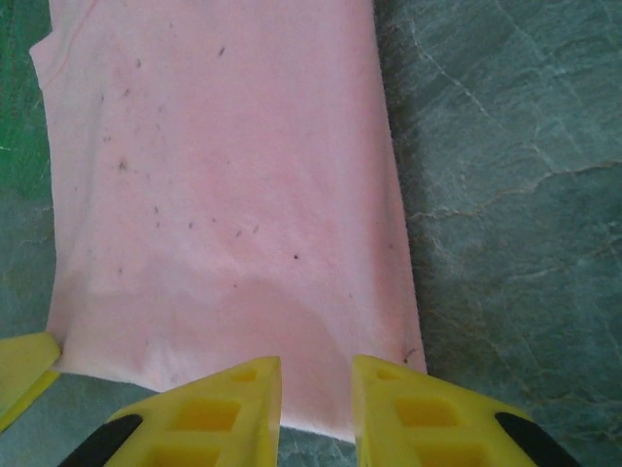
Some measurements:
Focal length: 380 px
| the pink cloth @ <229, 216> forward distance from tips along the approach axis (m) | 0.054 |
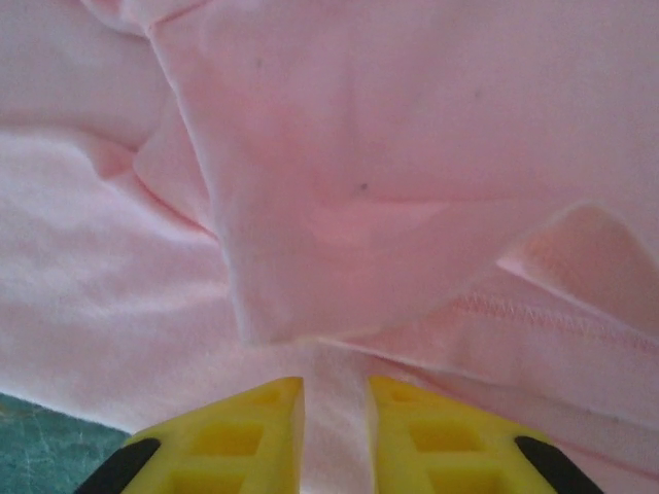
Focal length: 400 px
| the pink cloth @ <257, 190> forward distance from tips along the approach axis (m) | 0.028 |
